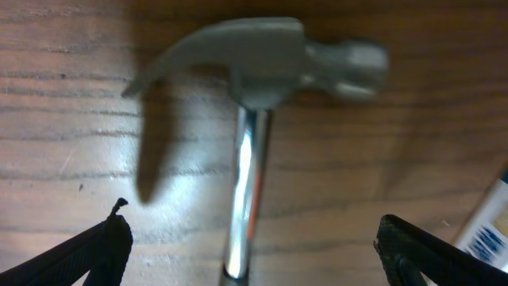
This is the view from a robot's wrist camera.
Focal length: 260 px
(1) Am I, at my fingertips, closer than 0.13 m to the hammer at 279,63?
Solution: Yes
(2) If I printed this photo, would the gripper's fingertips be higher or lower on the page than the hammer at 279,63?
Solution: Lower
